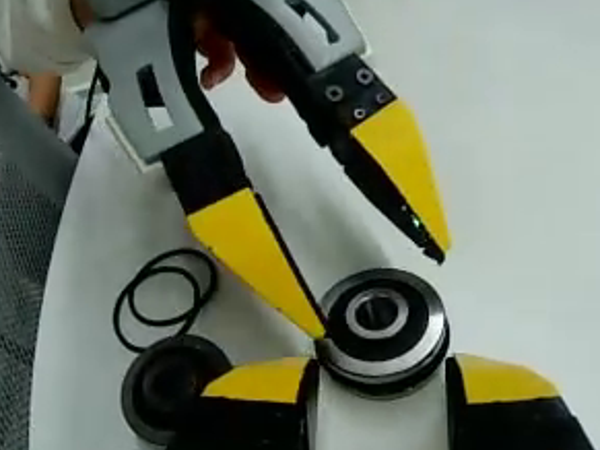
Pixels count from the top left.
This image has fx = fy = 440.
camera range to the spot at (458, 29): 33 centimeters
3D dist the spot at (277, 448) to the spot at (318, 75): 11 centimeters
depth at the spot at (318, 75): 13 centimeters
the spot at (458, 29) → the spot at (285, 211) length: 25 centimeters
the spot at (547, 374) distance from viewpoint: 12 centimeters
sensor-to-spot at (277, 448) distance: 7 centimeters
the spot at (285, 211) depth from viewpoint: 21 centimeters
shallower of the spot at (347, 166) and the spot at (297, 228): the spot at (347, 166)
